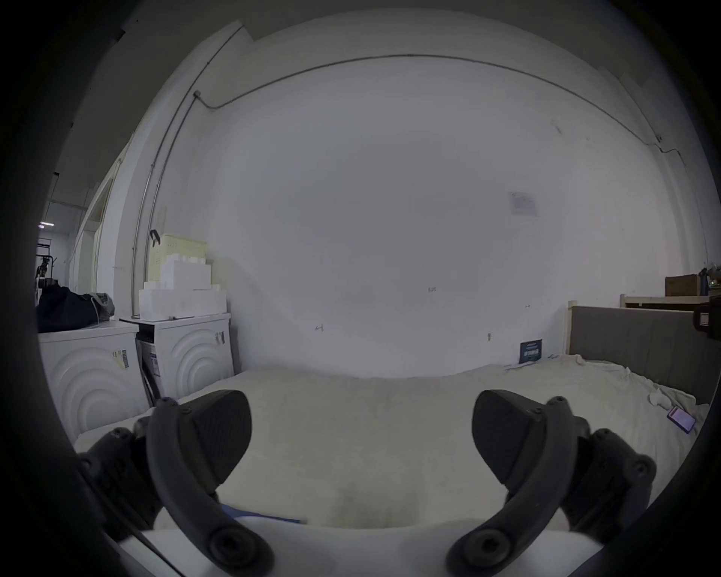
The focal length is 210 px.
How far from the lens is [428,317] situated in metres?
1.115

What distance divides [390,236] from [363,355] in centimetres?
68.8

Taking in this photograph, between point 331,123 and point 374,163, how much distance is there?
1.756 ft

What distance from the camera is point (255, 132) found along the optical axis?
4.500 ft

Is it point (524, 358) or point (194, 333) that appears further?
point (524, 358)

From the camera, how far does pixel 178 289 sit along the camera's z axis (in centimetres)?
84.9

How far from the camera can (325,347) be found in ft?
3.958

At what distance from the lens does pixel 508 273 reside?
1043 millimetres

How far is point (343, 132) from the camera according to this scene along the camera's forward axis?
4.041 ft

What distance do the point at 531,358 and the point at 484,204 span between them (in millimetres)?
990

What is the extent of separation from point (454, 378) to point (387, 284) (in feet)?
2.029

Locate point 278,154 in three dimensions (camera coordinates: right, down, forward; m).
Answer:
(-0.616, -1.003, 1.312)

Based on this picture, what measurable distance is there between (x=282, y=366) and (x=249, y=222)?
1.010 m

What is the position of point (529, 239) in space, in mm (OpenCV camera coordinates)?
(1030, -307, 1018)

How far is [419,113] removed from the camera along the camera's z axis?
1140 millimetres

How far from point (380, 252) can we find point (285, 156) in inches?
39.96

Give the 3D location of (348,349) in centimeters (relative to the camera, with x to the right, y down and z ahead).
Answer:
(-7.2, 34.3, 118.2)

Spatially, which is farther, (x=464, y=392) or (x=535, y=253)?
(x=535, y=253)

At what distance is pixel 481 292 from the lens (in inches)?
42.14

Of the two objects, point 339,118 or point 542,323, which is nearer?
point 542,323

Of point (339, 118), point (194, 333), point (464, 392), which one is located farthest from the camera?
point (339, 118)

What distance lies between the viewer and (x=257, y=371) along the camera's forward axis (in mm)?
1117

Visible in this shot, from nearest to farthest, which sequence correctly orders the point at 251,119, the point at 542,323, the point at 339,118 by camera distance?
the point at 542,323 < the point at 339,118 < the point at 251,119
